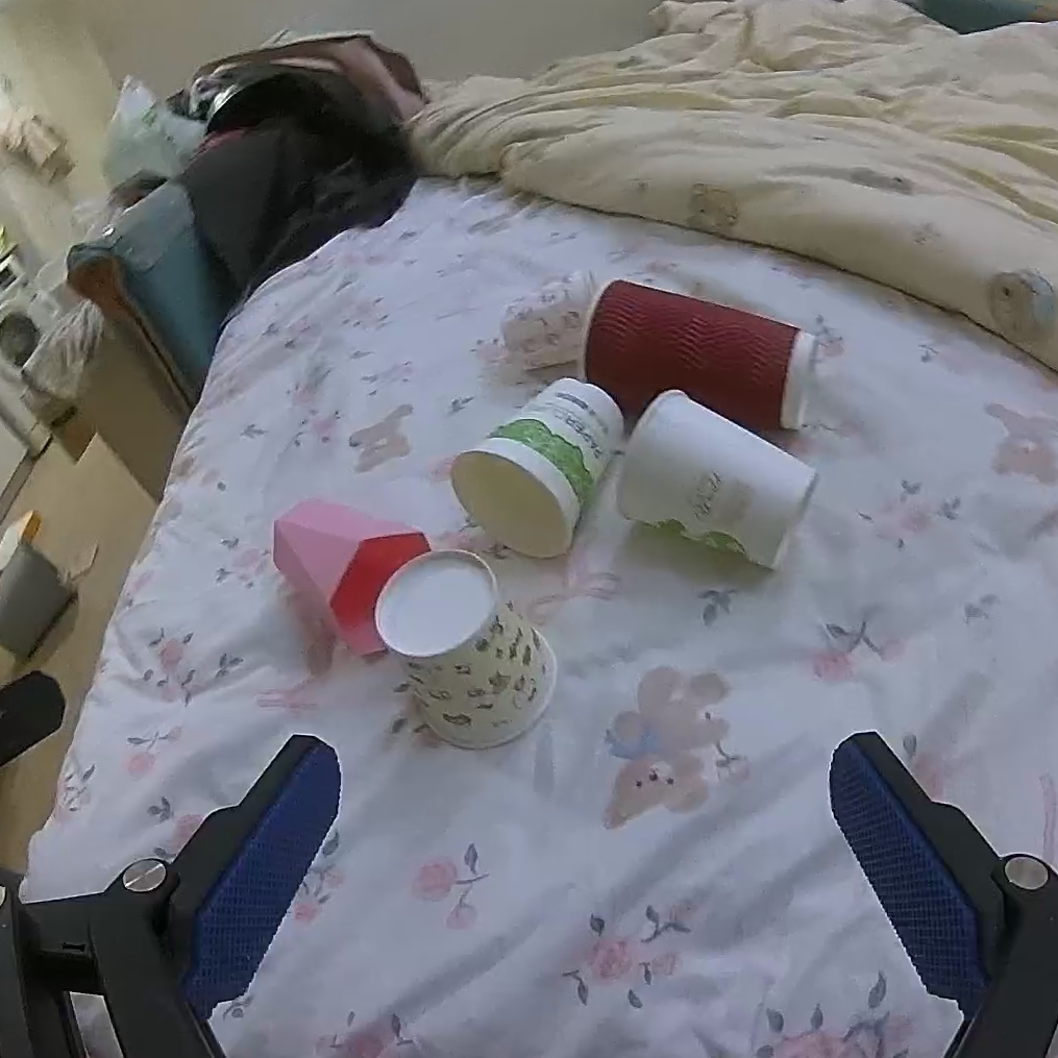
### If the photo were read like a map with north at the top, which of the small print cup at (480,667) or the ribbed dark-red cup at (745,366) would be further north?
the ribbed dark-red cup

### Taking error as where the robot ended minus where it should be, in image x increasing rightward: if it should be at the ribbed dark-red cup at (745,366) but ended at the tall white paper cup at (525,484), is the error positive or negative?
negative

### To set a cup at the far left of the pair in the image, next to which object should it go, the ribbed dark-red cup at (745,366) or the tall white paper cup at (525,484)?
the tall white paper cup

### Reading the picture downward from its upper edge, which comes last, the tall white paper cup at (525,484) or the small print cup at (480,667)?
the small print cup

